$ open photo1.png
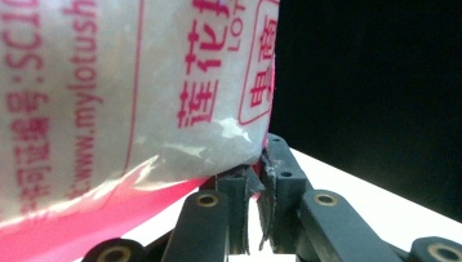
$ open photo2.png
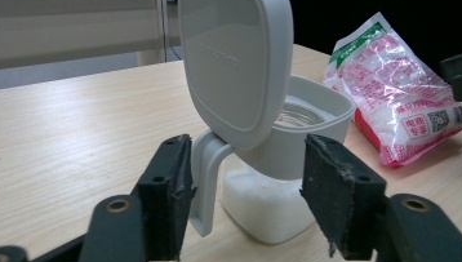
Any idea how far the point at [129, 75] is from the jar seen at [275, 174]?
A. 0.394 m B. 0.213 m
A

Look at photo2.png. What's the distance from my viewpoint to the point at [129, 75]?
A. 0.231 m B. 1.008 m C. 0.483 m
C

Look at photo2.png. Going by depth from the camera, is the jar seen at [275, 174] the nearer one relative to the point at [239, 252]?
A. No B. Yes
B

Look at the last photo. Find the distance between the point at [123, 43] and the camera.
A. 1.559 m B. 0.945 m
A

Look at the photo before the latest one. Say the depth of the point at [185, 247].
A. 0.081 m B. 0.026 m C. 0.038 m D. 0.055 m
D

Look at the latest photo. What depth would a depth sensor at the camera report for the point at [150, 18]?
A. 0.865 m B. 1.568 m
B

